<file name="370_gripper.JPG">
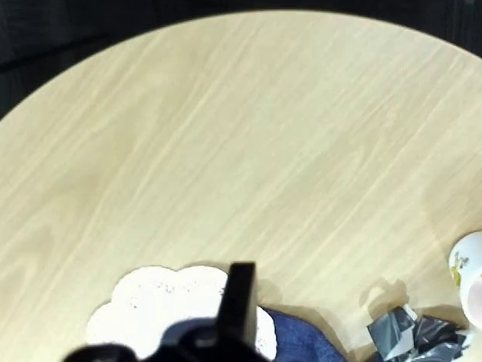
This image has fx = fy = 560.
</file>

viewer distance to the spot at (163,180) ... 626 mm
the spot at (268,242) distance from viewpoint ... 647 mm
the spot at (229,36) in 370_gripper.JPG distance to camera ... 567 mm
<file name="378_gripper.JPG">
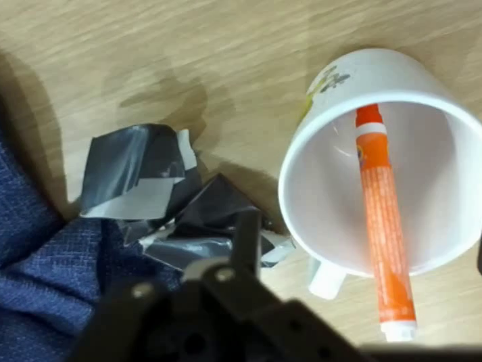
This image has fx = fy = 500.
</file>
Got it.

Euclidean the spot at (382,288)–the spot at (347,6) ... 141 mm
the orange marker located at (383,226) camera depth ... 222 mm
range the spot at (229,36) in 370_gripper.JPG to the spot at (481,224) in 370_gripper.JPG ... 355 mm
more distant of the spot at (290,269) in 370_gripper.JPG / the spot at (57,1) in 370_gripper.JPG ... the spot at (57,1) in 370_gripper.JPG
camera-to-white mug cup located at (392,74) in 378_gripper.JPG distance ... 205 mm
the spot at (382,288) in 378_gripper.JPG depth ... 215 mm
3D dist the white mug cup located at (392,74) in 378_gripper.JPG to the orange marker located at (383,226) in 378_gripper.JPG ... 68 mm
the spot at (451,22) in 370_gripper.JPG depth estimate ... 1264 mm
